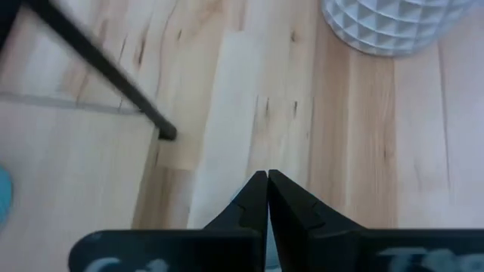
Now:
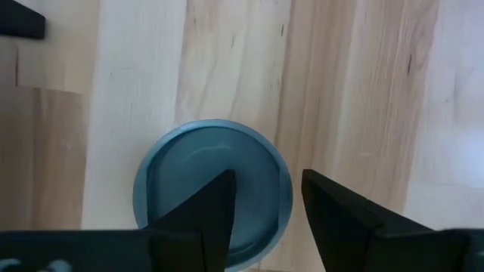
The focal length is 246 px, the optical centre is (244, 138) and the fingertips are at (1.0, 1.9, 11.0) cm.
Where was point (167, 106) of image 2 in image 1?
[240, 179]
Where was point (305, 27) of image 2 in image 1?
[320, 133]
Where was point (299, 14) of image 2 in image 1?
[315, 127]
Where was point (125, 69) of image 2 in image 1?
[216, 157]
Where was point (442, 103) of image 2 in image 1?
[409, 179]
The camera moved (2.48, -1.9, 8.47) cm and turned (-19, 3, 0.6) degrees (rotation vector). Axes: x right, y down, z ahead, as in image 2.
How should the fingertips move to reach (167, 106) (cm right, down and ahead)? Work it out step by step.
In image 1: (240, 179)
Lens distortion: small
With the camera's turn undone = (240, 179) rotated by (19, -3, -0.6) degrees = (227, 97)
Disparity in x = 227 − 167 = 60 px
Pixels from centre = 227 − 244 = -17 px
Depth = (focal length × move right − pixels from centre × move ahead) / disparity = (246 × 2.48 − (-17) × 8.47) / 60 = (610.08 − (-143.99)) / 60 = 754.07 / 60 = 12.6 cm
Right of the camera = (x − centre x) × depth / focal length = (167 − 244) × 12.6 / 246 = -3.9 cm
Down from the camera = (y − centre y) × depth / focal length = (106 − 138) × 12.6 / 246 = -1.6 cm
From the fingertips = (right, down, depth) − fingertips = (-3.9, -1.6, 12.6) − (1.0, 1.9, 11.0) = (-4.9, -3.5, 1.6) cm
Between the fingers? no
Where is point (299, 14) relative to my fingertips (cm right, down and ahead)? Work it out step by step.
In image 1: (315, 127)
Lens distortion: small
With the camera's turn undone = (315, 127) rotated by (19, -3, -0.6) degrees = (305, 41)
Disparity in y = 41 − 14 = 27 px
Pixels from centre = 41 − 138 = -97 px
Depth = (focal length × move down − pixels from centre × move ahead) / disparity = (246 × (-1.9) − (-97) × 8.47) / 27 = (-467.4 − (-821.59)) / 27 = 354.19 / 27 = 13.1 cm
Right of the camera = (x − centre x) × depth / focal length = (299 − 244) × 13.1 / 246 = 2.9 cm
Down from the camera = (y − centre y) × depth / focal length = (14 − 138) × 13.1 / 246 = -6.6 cm
From the fingertips = (right, down, depth) − fingertips = (2.9, -6.6, 13.1) − (1.0, 1.9, 11.0) = (1.9, -8.5, 2.1) cm
Between the fingers? no
